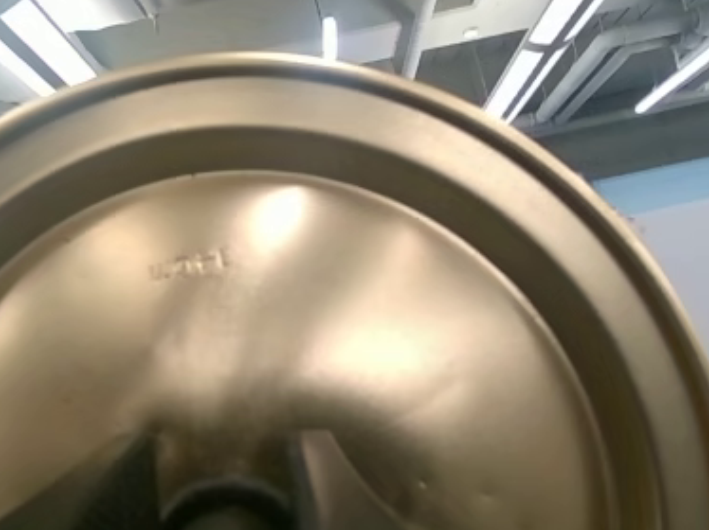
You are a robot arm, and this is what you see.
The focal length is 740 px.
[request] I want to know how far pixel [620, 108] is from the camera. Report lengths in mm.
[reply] Its depth is about 5412 mm.
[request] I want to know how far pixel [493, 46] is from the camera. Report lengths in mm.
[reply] Its depth is about 5052 mm.
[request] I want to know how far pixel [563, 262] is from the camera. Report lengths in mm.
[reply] Its depth is about 143 mm.
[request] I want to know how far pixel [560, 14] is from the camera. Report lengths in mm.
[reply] Its depth is about 3064 mm.
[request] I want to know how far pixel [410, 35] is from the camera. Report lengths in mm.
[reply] Its depth is about 4404 mm.
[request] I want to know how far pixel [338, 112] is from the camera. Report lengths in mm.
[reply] Its depth is about 145 mm.
